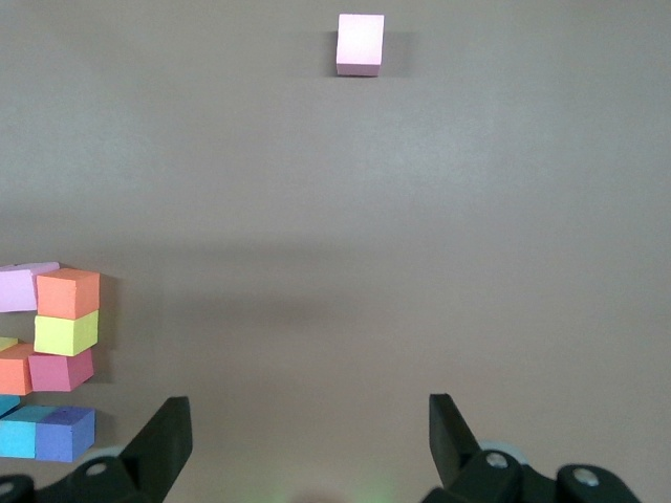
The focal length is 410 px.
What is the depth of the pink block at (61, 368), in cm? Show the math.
Actual size: about 5.6 cm
Edge pixels: (60, 355), (63, 390)
Size in the image = sqrt((63 - 60)^2 + (390 - 355)^2) = 35 px
Distance from the camera = focal length * actual size / size in the image = 410 * 5.6 / 35 = 65.6 cm
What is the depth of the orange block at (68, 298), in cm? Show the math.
Actual size: about 8.1 cm
Edge pixels: (68, 268), (68, 319)
Size in the image = 319 - 268 = 51 px
Distance from the camera = focal length * actual size / size in the image = 410 * 8.1 / 51 = 65.1 cm
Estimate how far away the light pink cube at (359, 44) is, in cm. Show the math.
Actual size: about 5.7 cm
Edge pixels: (338, 44), (382, 46)
Size in the image = sqrt((382 - 338)^2 + (46 - 44)^2) = 44 px
Distance from the camera = focal length * actual size / size in the image = 410 * 5.7 / 44 = 53.1 cm
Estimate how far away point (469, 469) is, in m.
0.104
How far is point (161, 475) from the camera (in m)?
0.127
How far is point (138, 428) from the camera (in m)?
0.702
